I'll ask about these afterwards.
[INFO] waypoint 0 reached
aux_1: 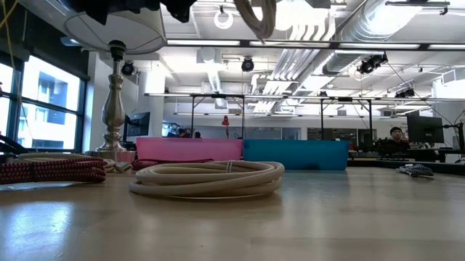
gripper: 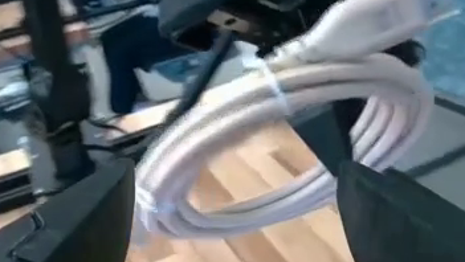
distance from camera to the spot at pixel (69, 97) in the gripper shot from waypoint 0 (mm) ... 564
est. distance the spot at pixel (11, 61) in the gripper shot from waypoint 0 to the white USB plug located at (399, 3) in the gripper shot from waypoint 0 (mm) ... 1569
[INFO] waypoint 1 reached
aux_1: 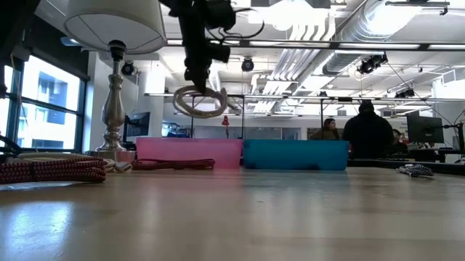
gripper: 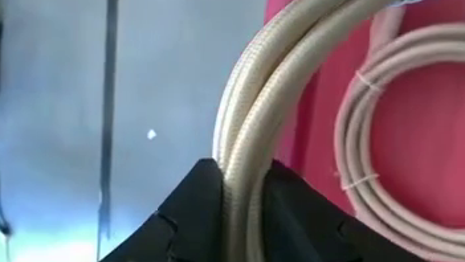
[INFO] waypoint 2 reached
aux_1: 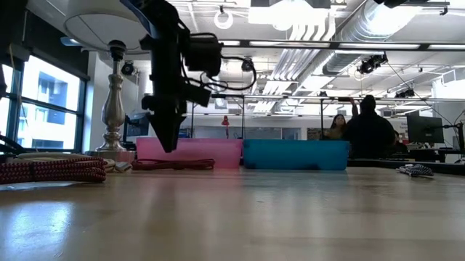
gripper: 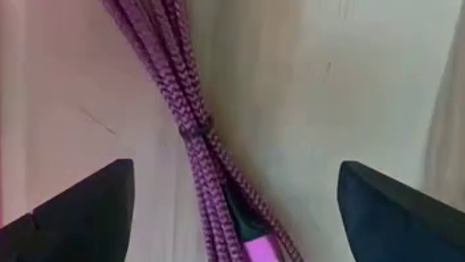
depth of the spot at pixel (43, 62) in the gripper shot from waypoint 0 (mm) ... 521
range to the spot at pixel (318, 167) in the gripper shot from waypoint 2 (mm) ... 145
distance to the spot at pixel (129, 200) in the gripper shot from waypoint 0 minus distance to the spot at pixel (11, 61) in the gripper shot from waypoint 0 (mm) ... -1359
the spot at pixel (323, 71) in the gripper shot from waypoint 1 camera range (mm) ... 292
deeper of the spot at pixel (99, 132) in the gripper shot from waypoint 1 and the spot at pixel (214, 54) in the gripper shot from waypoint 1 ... spot at pixel (99, 132) in the gripper shot from waypoint 1
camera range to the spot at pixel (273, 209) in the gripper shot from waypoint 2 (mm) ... 151
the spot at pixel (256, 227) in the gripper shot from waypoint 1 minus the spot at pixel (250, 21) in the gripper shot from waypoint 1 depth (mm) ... -1259
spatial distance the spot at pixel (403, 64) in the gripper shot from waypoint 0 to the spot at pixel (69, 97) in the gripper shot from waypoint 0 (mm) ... 487
